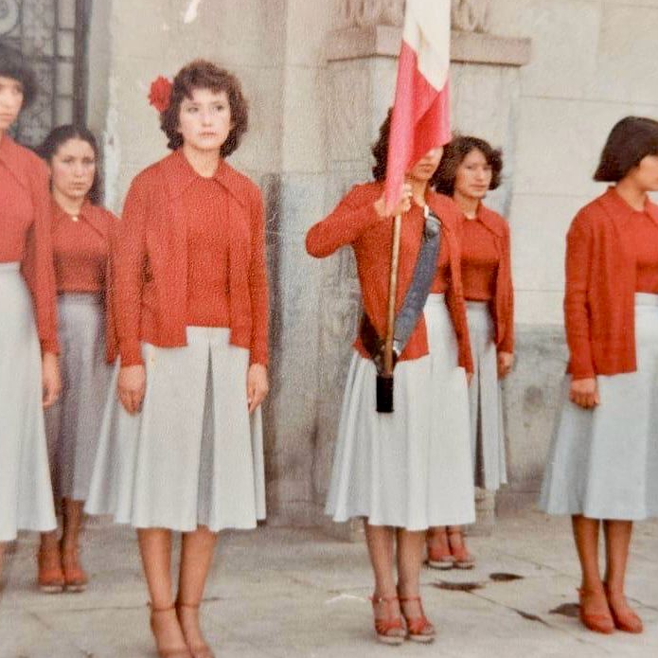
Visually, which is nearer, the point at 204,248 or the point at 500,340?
the point at 204,248

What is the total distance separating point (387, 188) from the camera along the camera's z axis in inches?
223

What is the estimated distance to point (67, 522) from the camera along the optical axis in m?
6.71

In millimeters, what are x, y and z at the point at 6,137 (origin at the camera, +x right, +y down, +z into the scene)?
(-1012, -599, 5232)

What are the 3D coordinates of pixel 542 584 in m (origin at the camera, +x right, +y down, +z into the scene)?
(0.90, 1.08, 7.14)

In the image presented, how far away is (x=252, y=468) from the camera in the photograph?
5.53 m

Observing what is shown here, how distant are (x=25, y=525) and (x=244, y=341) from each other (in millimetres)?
920

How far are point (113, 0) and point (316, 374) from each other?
6.74 ft

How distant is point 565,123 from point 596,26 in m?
0.54

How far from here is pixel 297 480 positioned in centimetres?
829

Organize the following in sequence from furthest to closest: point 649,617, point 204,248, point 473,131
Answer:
1. point 473,131
2. point 649,617
3. point 204,248

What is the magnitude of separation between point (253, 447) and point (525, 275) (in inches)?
148

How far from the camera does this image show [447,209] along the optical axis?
6.23 metres

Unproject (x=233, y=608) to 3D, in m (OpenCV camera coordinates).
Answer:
(-0.36, 1.06, 6.39)

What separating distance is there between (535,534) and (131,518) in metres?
3.43

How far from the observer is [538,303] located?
9.06 metres

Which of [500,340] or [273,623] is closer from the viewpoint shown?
[273,623]

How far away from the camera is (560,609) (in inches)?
260

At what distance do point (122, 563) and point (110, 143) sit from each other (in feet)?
6.82

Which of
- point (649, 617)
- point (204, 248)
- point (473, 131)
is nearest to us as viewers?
point (204, 248)

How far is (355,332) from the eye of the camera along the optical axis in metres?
8.04

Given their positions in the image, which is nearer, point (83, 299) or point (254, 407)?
point (254, 407)

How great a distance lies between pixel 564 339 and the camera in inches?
357
